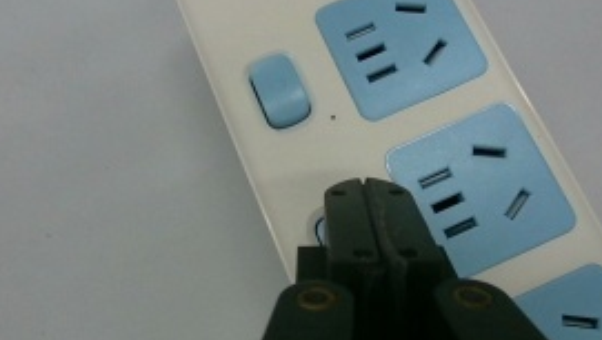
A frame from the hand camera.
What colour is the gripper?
Black, or very dark.
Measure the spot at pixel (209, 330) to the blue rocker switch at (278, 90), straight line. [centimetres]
7.1
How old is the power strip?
I can't tell its age from a photo.
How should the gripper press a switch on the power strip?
Keep the fingertips closed and push gently on one end of the switch, staying clear of the socket slots.
